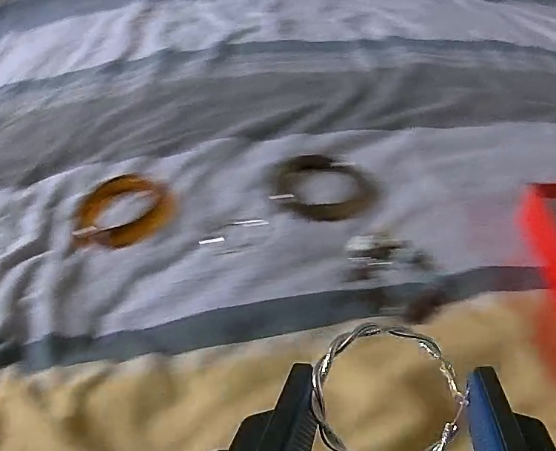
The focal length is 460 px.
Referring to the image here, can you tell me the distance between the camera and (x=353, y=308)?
27.5 cm

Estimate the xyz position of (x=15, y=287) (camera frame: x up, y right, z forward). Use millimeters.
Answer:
(-40, -200, 298)

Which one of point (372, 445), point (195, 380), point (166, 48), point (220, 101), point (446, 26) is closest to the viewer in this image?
point (372, 445)

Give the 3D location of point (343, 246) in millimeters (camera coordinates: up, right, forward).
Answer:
(-15, 45, 314)

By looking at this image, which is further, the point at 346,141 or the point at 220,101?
the point at 220,101

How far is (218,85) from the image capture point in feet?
1.655

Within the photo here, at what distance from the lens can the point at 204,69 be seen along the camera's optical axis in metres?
0.540

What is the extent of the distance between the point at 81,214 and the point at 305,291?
0.200 meters

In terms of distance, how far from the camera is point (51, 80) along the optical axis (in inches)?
22.49

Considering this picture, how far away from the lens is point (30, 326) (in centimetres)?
27.5

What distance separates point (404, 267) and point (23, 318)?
0.270 m

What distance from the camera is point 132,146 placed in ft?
1.377

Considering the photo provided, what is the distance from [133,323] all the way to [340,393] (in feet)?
0.452

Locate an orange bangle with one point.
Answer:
(124, 210)

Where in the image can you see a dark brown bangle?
(322, 188)

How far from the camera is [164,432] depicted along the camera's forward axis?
22.4 centimetres

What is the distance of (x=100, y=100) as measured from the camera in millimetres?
502

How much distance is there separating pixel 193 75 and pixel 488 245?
393 millimetres

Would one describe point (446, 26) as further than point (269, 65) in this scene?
Yes
